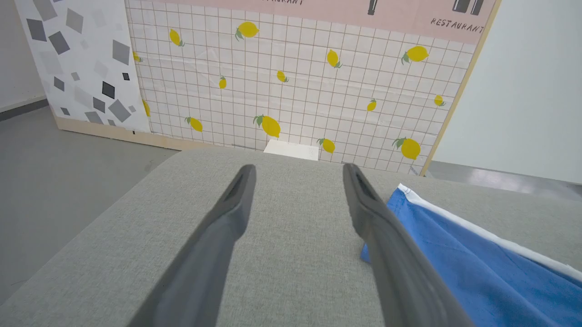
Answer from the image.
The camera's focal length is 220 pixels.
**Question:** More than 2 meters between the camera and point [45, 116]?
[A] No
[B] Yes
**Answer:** [A] No

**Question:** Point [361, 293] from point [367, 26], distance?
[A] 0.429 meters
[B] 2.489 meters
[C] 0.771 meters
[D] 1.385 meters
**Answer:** [C] 0.771 meters

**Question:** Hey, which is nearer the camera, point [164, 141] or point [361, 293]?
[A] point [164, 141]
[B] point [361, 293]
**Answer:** [B] point [361, 293]

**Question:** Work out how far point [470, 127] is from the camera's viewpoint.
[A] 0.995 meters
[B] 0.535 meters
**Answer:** [A] 0.995 meters

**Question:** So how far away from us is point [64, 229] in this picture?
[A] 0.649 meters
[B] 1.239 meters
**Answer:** [A] 0.649 meters

